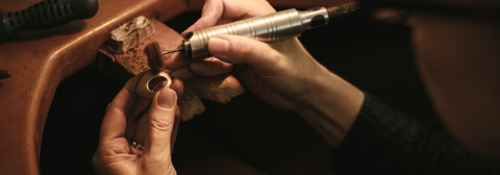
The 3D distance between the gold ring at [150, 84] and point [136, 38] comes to 6 cm.
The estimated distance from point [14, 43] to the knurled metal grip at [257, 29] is 21 cm.
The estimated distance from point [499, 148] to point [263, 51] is 18 cm.
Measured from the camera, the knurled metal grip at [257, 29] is 25 cm away.
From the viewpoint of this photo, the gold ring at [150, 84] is 27 cm away.
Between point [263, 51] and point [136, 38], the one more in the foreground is point [263, 51].
